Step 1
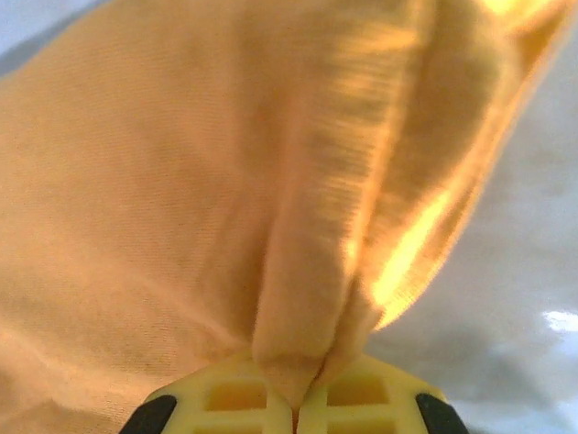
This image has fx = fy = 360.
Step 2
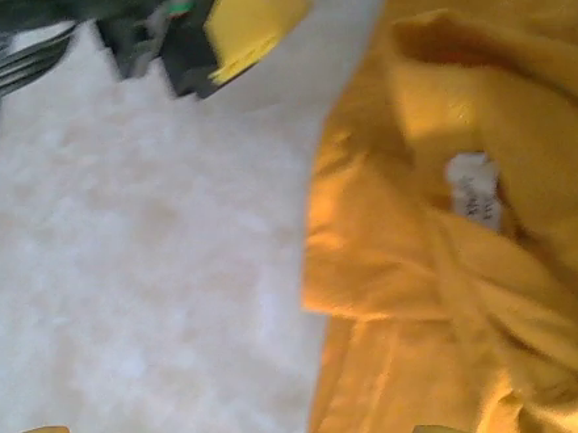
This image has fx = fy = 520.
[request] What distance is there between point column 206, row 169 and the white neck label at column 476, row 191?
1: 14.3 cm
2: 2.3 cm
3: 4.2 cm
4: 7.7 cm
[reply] 1
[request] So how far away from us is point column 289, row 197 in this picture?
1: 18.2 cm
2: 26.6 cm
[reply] 2
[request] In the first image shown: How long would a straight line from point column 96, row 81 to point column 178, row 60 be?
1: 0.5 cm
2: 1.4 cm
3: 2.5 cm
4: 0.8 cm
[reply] 3
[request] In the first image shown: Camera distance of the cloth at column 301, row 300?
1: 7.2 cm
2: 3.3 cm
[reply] 1
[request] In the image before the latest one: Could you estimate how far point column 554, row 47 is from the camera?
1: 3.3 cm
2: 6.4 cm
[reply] 2
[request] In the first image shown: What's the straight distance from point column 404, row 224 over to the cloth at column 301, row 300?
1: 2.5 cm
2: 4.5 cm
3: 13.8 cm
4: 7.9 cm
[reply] 1
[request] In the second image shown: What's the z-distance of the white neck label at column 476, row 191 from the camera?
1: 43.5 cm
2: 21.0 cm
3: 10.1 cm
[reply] 2
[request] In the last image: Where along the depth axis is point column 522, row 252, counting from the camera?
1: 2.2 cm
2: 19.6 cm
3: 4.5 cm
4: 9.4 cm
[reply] 2
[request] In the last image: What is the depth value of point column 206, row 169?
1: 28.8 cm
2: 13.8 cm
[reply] 1
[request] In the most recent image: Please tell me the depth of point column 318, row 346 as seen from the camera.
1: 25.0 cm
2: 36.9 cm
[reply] 1
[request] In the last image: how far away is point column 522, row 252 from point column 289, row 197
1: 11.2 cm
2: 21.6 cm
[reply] 1
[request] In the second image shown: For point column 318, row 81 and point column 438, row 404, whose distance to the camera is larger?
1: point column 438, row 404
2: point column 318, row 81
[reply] 2
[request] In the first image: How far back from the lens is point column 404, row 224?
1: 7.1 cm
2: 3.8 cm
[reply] 1
